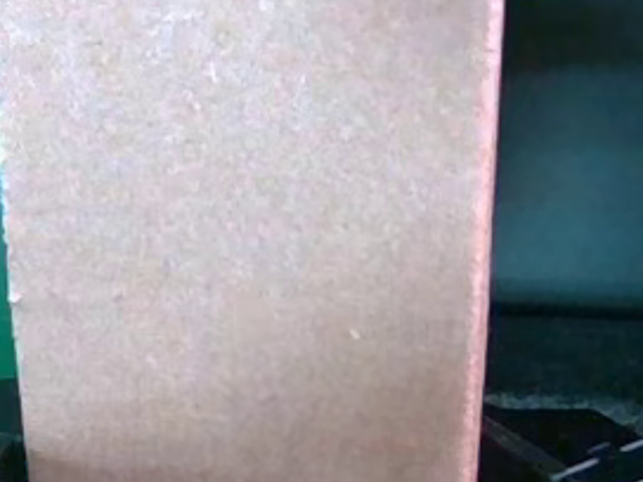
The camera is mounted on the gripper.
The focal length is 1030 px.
Estimate the distance between the camera and point (606, 173). I need it in mm.
=> 441 mm.
Which is closer: point (551, 242), point (599, 381)?
=> Point (599, 381).
Please estimate how far point (521, 90) lies from point (551, 242). I need it in mm.
=> 65 mm.
Next, the distance between point (554, 258) and point (639, 152). I need it in mm.
=> 54 mm.
what's the real distance point (606, 173) to point (599, 381)
I need it in mm.
=> 94 mm.
How far off is point (554, 258) from whoever took this picture in mm?
=> 457 mm.
